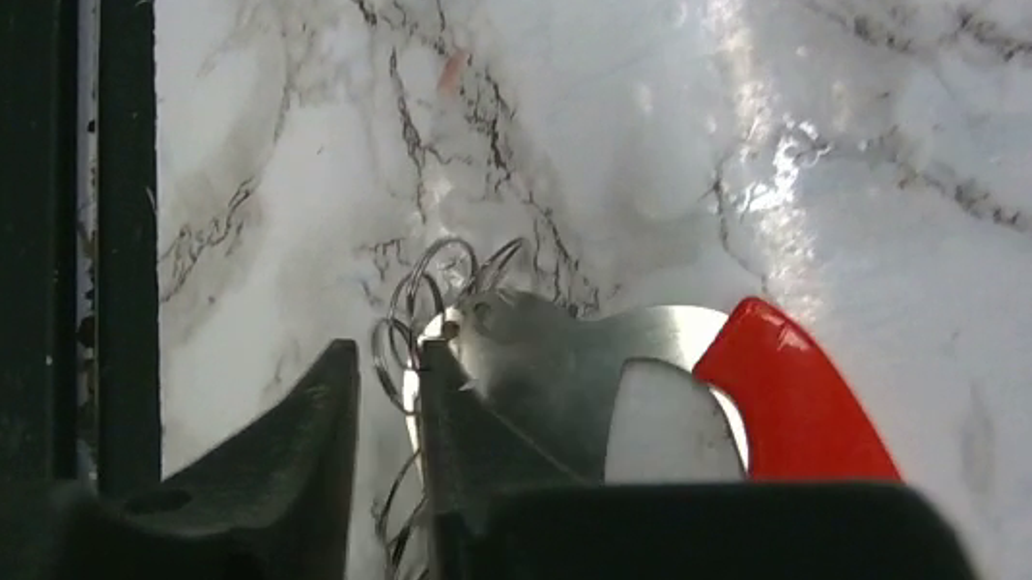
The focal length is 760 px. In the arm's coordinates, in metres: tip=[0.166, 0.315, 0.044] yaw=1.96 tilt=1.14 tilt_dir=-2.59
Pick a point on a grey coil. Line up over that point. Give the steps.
Grey coil: pixel (395, 337)
Where the gripper would land: (437, 373)
Error right in the picture ≈ -0.010 m
Error up in the picture ≈ 0.010 m
Picture right, in the arm's axes = (cos(yaw), sin(yaw)) = (cos(1.96), sin(1.96)) = (-0.379, 0.925)
Picture up, in the arm's axes = (-sin(yaw), cos(yaw)) = (-0.925, -0.379)
Move = error right × picture right + error up × picture up = -0.010 × (-0.379, 0.925) + 0.010 × (-0.925, -0.379) = (-0.005, -0.013) m
Goal = tip + move = (0.166, 0.315) + (-0.005, -0.013) = (0.161, 0.302) m
Length of the move = √((-0.005)² + (-0.013)²) = 0.014 m
Lined up before the move (within 0.02 m)? 0.014 < 0.02, so yes
